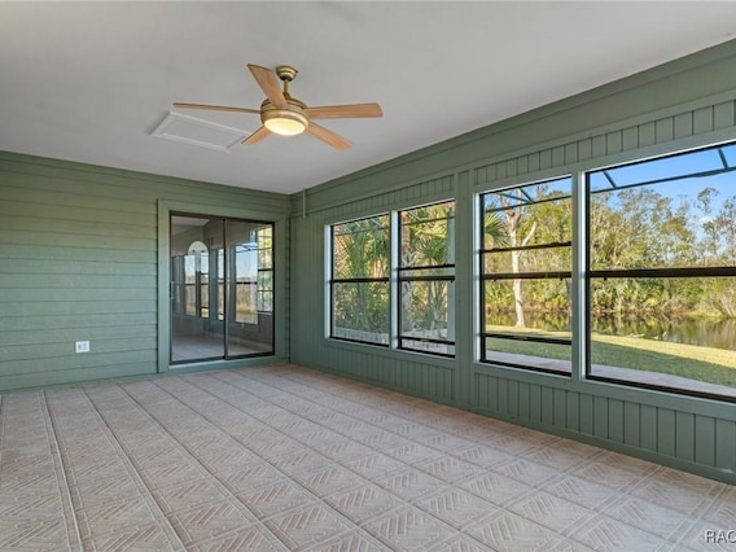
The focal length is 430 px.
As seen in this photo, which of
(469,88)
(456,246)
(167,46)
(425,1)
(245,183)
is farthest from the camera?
(245,183)

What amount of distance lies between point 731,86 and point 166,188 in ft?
20.1

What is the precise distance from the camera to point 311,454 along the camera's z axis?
3.18 meters

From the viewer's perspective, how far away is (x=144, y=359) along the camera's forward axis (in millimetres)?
5794

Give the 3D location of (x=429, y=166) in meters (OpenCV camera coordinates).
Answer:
(0.68, -1.21, 4.68)

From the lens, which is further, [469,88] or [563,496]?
[469,88]

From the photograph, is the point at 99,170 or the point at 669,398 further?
the point at 99,170

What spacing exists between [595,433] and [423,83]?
9.80 ft

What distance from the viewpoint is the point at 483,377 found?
4.04m

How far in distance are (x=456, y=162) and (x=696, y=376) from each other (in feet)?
9.00

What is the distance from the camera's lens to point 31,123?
13.6 feet

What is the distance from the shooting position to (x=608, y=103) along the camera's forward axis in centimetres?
318

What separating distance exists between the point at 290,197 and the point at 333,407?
3.93 metres

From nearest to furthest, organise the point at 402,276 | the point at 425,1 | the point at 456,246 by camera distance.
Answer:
the point at 425,1
the point at 456,246
the point at 402,276

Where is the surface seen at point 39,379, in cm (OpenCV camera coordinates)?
(-382, 120, 515)

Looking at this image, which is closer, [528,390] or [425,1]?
[425,1]

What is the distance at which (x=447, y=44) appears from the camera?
2717 mm

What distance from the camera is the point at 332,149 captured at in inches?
189

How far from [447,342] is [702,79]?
3.03m

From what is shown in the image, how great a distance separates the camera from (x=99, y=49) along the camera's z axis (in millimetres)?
2826

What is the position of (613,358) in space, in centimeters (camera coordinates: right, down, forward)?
(194, 65, 329)

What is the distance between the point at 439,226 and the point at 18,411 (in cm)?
461

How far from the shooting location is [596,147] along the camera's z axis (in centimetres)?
325
